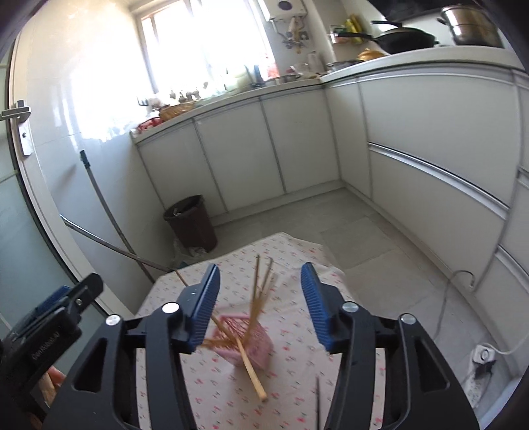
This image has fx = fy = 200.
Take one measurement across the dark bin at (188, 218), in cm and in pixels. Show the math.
Actual span ~ 21.5 cm
Opposite edges: (174, 232), (210, 220)
Apparent span = sqrt((210 - 174)**2 + (232 - 220)**2) = 38 px
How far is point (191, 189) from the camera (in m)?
1.238
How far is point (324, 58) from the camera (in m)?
1.214
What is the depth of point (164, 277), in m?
0.643
